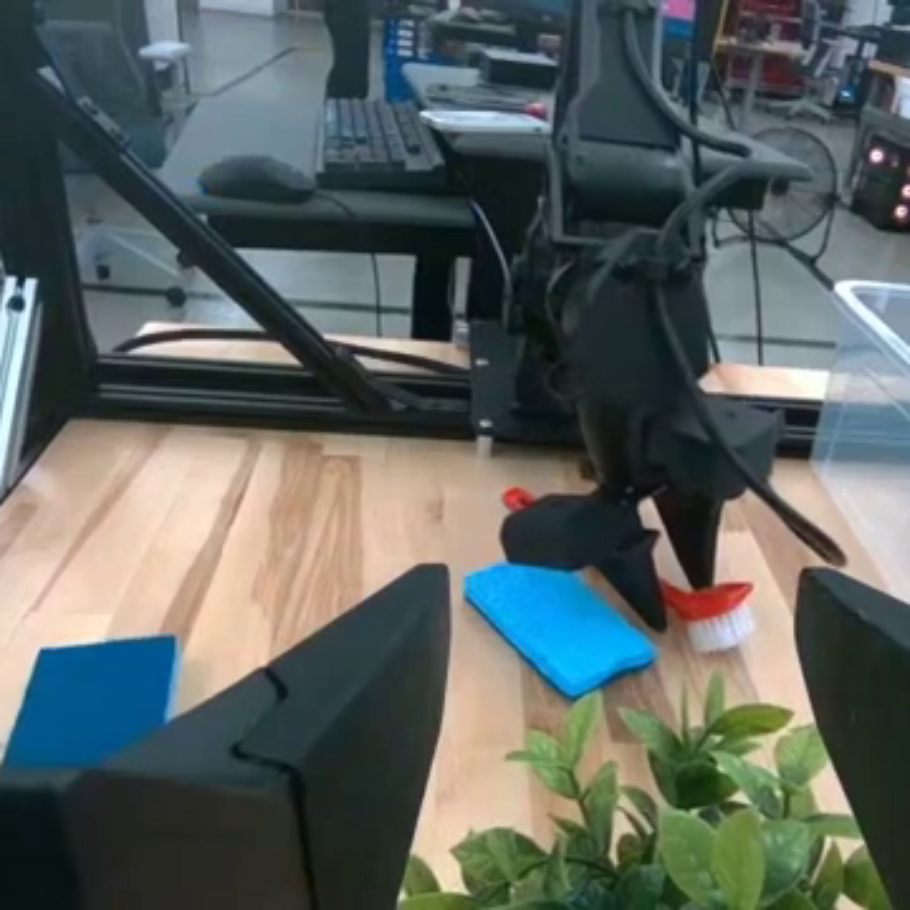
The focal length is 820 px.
Operator: In the approach direction, what's the distance between the fingertips and the plant at pixel x=729, y=848 (m)?
Robot: 0.044 m
Operator: In the approach direction, what's the distance between the fingertips and the blue sponge at pixel x=542, y=607 (m)?
Robot: 0.322 m
Operator: how far is the plant at pixel x=729, y=848 off the gripper centerline, left or right (m)?
Robot: 0.030 m to the right
Operator: In which lateral direction, left or right, does the blue sponge at pixel x=542, y=607 sit relative to the gripper?
Robot: Left
